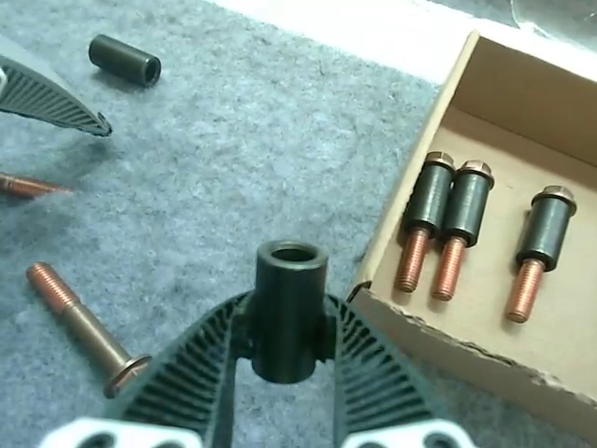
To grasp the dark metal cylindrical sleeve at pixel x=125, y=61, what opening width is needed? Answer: About 2 centimeters
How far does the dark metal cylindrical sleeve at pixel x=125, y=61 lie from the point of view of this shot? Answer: About 23 centimeters
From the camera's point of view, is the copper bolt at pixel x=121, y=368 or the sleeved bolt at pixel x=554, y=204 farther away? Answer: The sleeved bolt
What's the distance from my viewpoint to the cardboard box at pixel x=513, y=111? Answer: About 24 centimeters
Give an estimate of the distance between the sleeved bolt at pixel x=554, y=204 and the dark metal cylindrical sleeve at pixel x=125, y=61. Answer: About 23 centimeters
